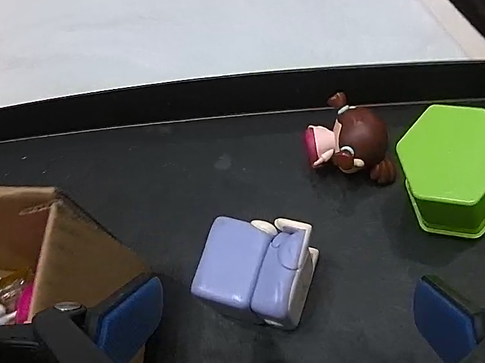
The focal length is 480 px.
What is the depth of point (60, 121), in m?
0.304
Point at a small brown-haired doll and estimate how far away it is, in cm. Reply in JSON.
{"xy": [357, 143], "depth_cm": 24.3}
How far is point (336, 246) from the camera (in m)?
0.248
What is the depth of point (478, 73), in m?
0.258
